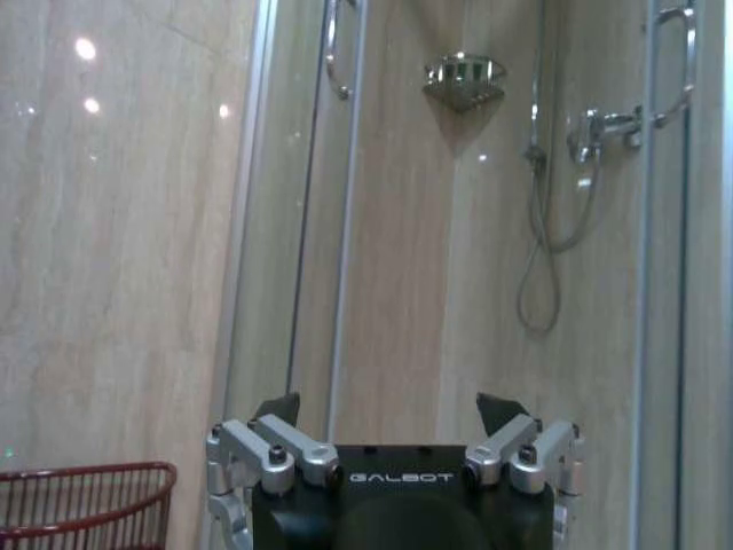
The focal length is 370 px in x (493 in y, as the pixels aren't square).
In this picture, how far from the camera is point (459, 296)?
Approx. 1.44 metres.
In this picture, how far from the camera is point (391, 31)?
Approx. 1.37 metres.
In this picture, how far from the camera is point (495, 476)?
Approx. 0.13 metres.
